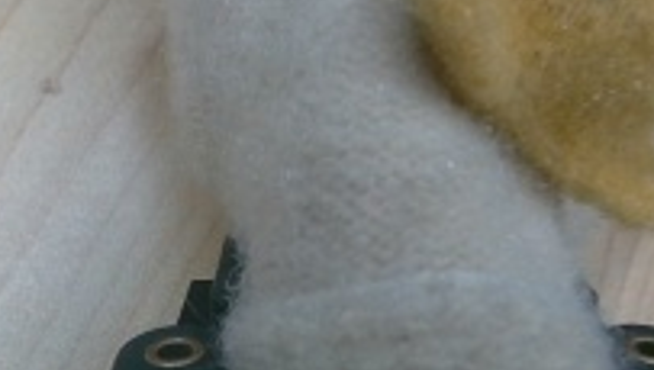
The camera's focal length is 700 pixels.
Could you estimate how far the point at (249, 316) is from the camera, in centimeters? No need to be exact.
around 8 centimeters

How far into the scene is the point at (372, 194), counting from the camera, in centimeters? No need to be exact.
around 8 centimeters

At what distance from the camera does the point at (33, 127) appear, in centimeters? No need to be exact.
around 14 centimeters

